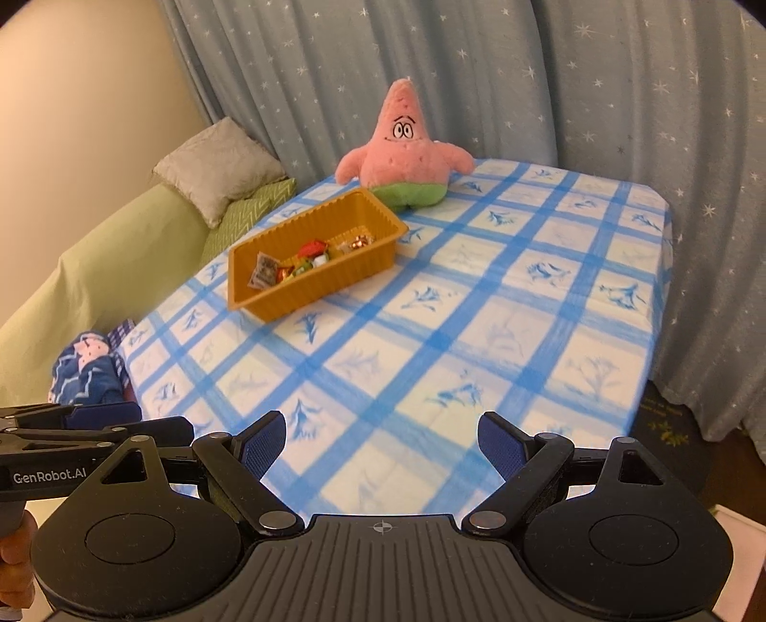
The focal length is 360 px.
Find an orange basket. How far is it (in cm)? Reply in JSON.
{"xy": [336, 221], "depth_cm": 63.4}
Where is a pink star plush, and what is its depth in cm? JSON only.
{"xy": [405, 167], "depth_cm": 56.5}
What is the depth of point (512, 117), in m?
0.654
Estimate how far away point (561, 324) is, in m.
0.379
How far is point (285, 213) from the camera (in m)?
0.805
